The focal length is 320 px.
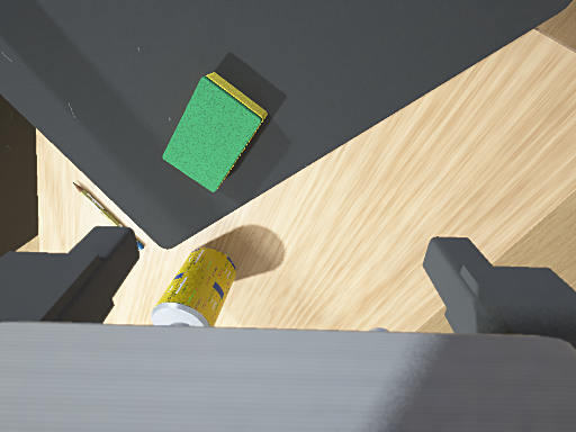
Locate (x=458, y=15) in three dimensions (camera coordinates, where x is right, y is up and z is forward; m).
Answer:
(0.142, 0.168, 0.266)

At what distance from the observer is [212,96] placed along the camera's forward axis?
304mm

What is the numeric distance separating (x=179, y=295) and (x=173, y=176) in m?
0.144

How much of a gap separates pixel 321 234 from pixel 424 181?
0.448 ft

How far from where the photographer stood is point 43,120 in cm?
38.2

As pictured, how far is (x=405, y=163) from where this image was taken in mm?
341

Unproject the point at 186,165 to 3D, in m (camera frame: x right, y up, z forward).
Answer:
(-0.112, 0.055, 0.349)

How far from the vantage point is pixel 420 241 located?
0.389 m

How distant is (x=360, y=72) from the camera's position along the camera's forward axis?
0.985ft

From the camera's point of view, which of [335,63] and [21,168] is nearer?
[335,63]

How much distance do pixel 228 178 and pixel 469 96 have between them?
0.867 feet

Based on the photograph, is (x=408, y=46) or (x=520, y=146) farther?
(x=520, y=146)

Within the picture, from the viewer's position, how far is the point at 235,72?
0.318 metres

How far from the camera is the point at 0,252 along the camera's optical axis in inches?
34.35

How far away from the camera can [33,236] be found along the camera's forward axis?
3.204 ft

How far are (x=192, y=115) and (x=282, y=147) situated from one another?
0.324 ft

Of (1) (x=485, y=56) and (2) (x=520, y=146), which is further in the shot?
(2) (x=520, y=146)
